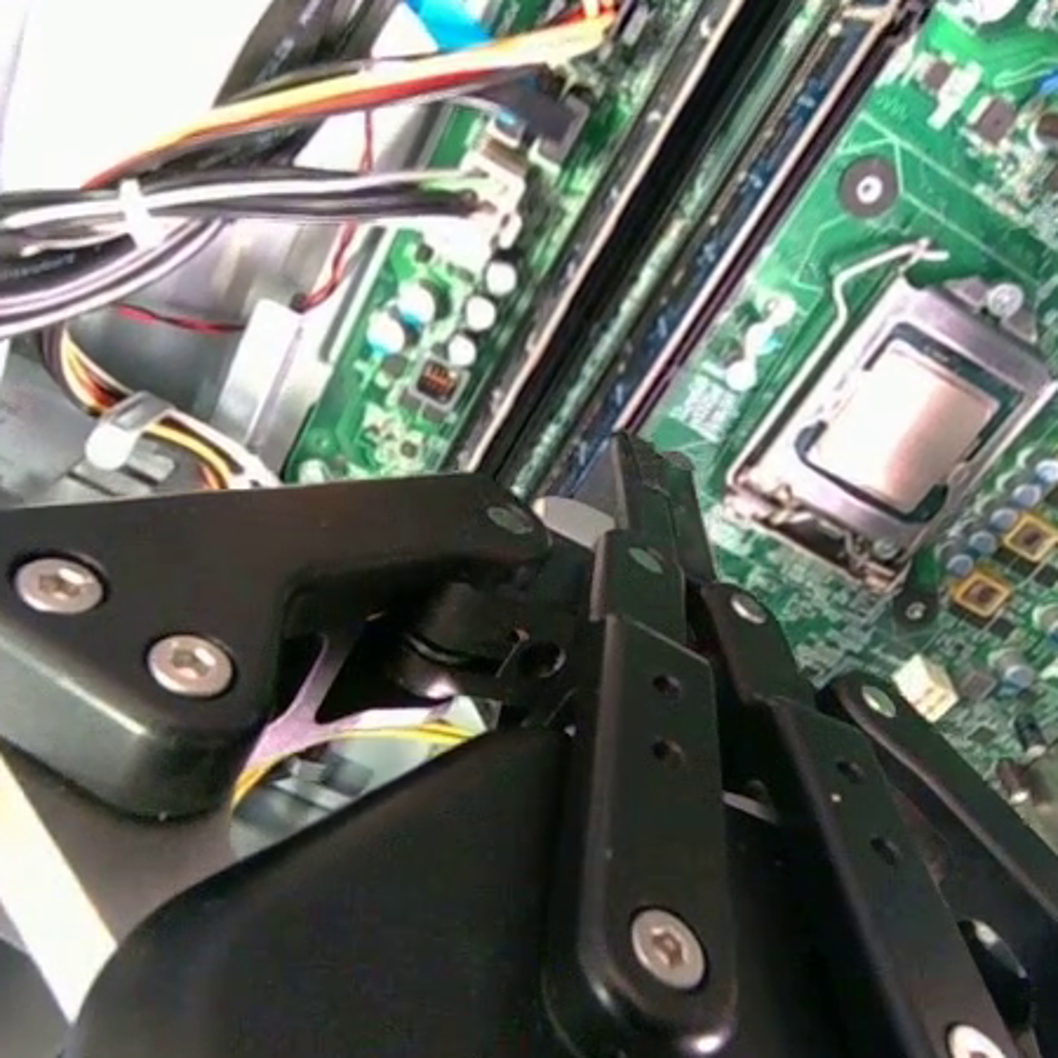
To back away from the square silver processor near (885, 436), should the gripper move toward the right or left side of the image? -> left
Turning the camera which way, left or right, would fail to move the square silver processor toward the centre of the frame? -> left
